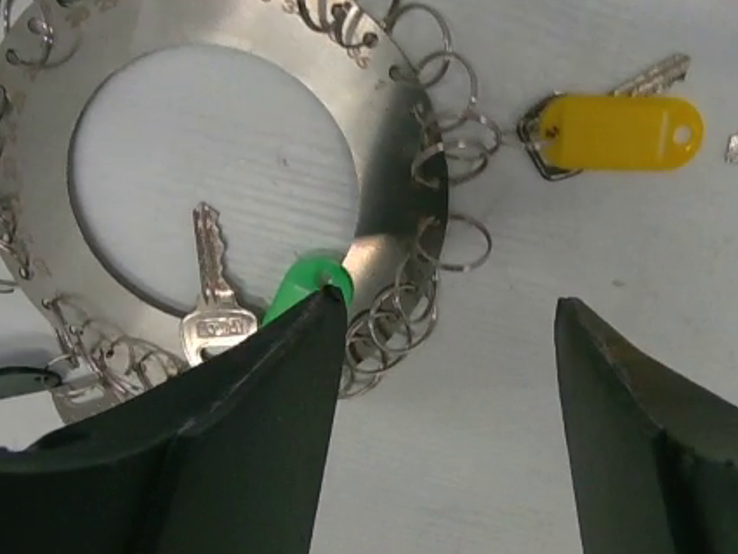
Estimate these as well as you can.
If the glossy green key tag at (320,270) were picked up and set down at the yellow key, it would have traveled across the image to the right.
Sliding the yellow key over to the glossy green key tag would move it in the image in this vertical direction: down.
